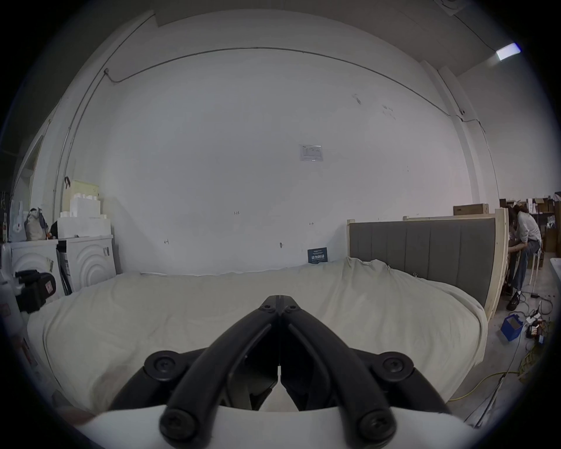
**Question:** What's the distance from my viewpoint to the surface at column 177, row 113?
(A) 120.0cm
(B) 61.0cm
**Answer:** A

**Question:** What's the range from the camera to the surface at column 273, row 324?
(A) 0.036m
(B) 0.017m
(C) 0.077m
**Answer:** C

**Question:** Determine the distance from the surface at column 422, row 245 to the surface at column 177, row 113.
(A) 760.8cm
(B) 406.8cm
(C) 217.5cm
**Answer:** C

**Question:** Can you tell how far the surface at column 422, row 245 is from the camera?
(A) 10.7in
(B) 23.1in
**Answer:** B

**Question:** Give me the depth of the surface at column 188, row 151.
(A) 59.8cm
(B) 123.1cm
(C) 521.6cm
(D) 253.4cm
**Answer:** B

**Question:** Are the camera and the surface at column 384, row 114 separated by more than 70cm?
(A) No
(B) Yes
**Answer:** B

